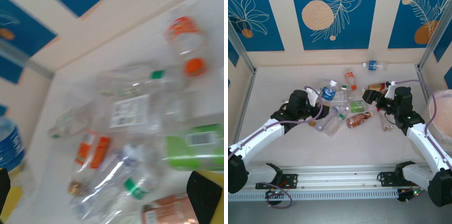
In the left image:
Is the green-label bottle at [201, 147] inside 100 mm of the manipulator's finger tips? No
